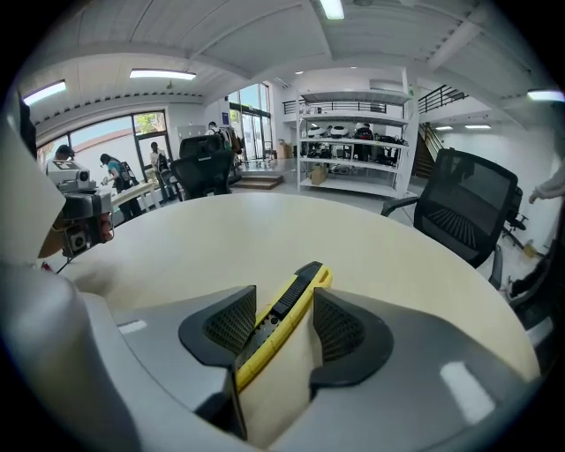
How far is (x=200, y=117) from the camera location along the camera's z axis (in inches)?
121.50

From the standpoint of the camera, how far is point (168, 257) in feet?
0.555

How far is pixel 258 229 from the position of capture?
22.4 cm

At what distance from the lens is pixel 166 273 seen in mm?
142

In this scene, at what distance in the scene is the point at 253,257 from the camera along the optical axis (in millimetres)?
168

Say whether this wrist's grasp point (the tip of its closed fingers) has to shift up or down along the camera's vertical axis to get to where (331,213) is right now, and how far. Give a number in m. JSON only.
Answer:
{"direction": "up", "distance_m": 0.070}

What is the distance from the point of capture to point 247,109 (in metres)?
4.648

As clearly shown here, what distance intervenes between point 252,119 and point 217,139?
19.306 feet

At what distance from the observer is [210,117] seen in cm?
335.8

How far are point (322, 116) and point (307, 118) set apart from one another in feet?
0.937

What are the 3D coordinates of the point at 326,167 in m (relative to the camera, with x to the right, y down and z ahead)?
(0.849, -1.121, 2.551)

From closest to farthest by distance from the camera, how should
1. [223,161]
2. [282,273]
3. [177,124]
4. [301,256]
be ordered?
[282,273], [301,256], [223,161], [177,124]

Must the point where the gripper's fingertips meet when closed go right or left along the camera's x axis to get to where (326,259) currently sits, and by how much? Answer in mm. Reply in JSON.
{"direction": "right", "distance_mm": 57}

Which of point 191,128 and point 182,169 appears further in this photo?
point 191,128

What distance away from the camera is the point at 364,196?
2318 millimetres

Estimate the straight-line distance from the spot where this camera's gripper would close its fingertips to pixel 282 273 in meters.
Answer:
0.036

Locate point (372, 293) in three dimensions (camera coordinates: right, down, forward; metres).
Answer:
(0.086, 0.070, 0.107)

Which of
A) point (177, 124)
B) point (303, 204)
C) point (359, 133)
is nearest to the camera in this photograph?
point (303, 204)

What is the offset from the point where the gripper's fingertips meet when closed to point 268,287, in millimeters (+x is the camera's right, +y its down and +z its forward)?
(-10, 14, 21)

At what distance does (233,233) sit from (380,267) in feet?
0.726

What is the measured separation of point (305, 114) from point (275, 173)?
1797 mm

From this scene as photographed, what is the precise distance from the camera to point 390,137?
5.248ft

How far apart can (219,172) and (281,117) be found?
21.782ft

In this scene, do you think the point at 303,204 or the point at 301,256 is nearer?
the point at 301,256

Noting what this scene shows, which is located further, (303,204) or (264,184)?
(264,184)

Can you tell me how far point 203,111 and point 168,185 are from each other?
262.7 centimetres

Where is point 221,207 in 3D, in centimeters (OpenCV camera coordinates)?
(-16.1, -3.7, 31.4)
